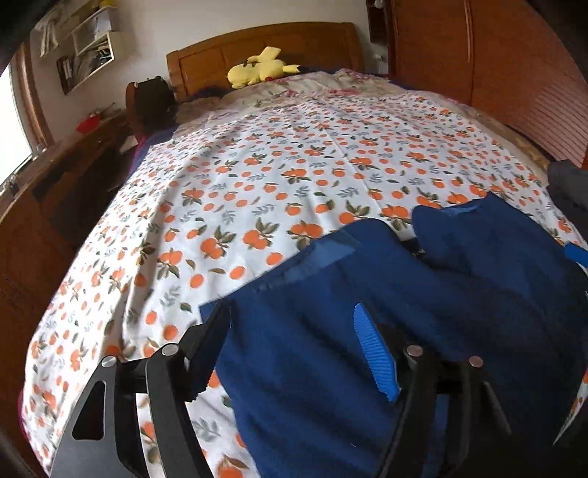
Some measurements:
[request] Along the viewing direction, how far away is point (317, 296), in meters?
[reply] Approximately 0.222 m.
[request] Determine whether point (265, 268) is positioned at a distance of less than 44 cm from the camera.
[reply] Yes.
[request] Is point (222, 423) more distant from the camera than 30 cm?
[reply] No.
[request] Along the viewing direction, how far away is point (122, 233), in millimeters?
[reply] Approximately 382 mm.
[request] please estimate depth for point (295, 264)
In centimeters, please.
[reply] Approximately 25.5 cm.
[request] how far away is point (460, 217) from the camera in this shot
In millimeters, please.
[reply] Approximately 242 mm.
